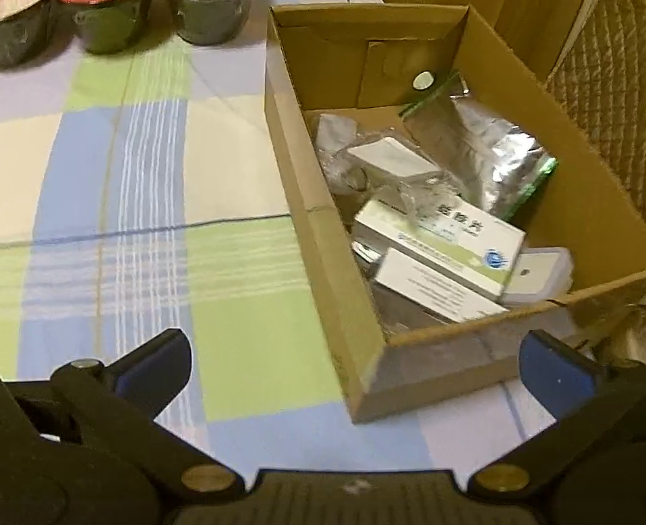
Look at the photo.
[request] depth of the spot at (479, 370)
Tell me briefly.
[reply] In camera coordinates, the spot at (479, 370) has a depth of 12.6 in.
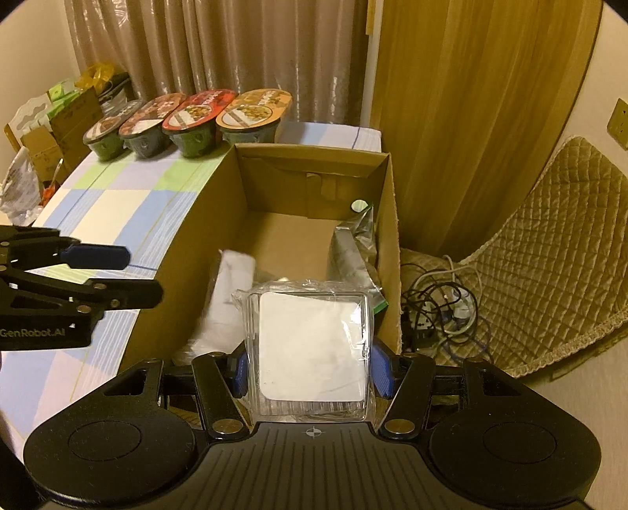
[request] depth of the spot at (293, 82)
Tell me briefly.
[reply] In camera coordinates, the spot at (293, 82) has a depth of 51.1 in.
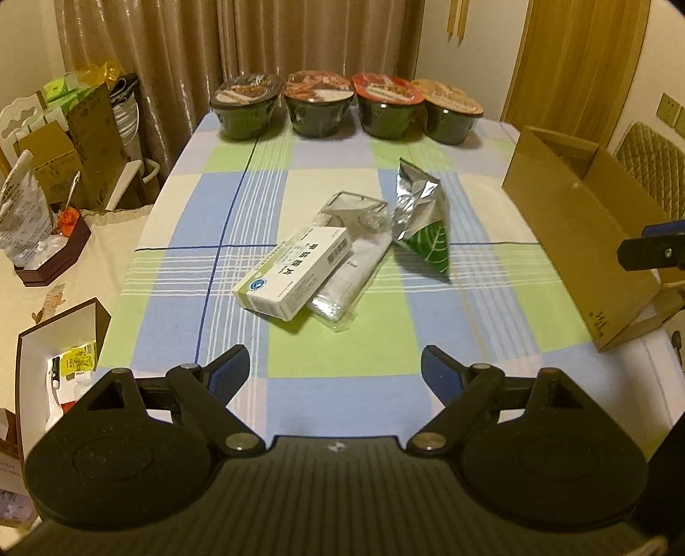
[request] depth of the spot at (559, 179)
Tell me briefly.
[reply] In camera coordinates, the spot at (559, 179) has a depth of 13.7 in.
